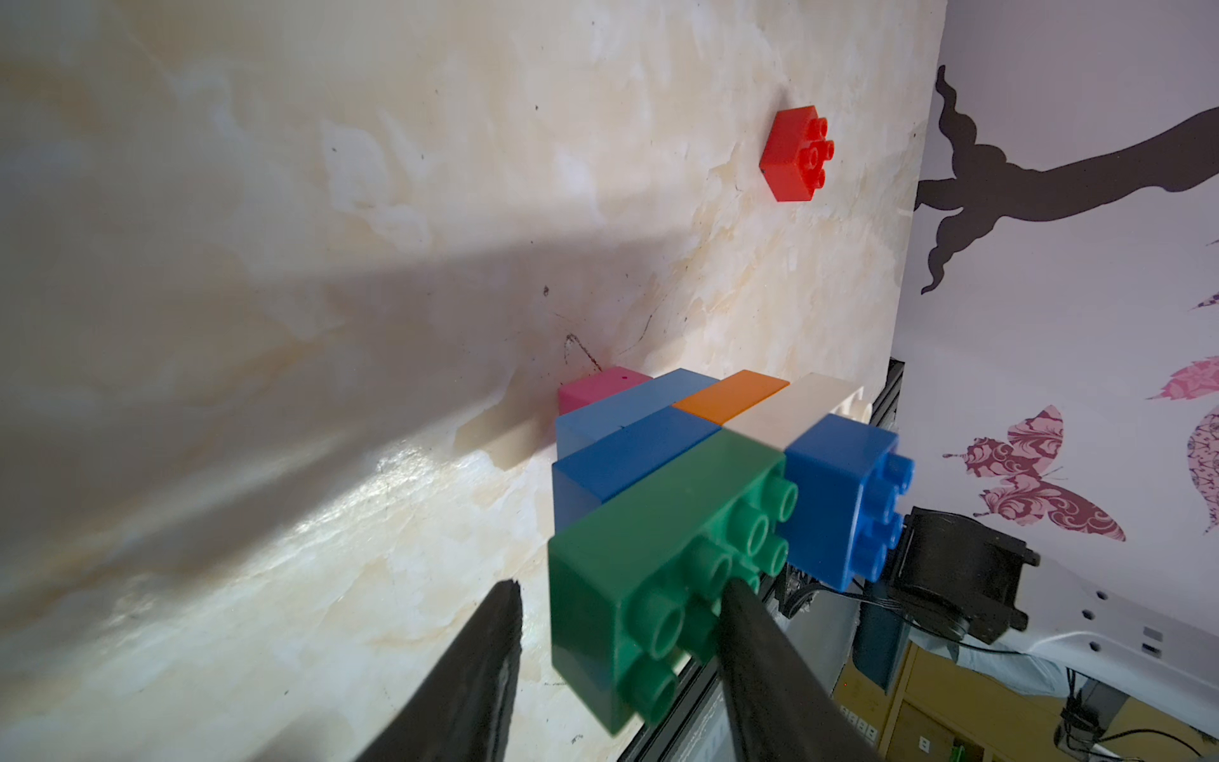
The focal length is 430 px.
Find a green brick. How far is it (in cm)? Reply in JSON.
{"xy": [645, 559], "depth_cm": 7.9}
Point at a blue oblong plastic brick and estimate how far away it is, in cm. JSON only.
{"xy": [619, 458], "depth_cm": 11.0}
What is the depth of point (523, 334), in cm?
13.5
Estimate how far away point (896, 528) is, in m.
0.114
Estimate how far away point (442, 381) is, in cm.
11.8
